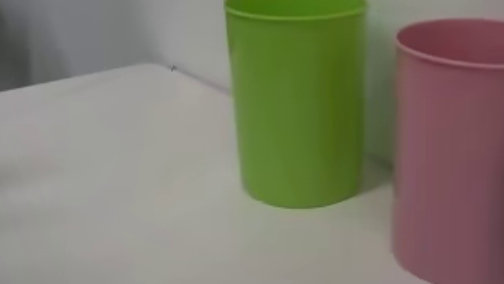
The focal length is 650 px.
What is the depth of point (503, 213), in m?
0.571
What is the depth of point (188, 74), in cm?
117.6
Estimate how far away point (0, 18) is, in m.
1.902
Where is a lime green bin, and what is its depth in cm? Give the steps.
Position in the image: (297, 77)
Opposite edges: (234, 98), (362, 98)
Apparent span = 362 - 234 = 128 px
Physical span: about 14.5 cm
Distance = focal length * physical span / apparent span = 650 * 14.5 / 128 = 73.6 cm
